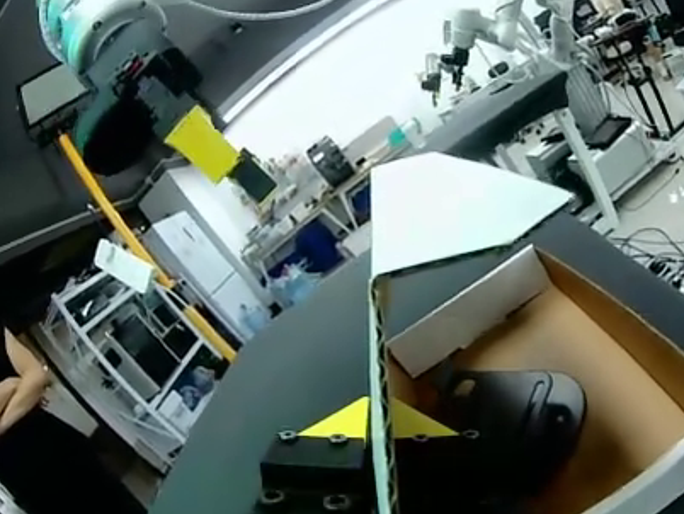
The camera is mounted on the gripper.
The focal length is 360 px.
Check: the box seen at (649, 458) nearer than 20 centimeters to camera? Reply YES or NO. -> YES
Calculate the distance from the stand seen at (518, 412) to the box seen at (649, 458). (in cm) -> 7.7 centimeters
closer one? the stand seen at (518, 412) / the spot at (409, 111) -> The stand seen at (518, 412)
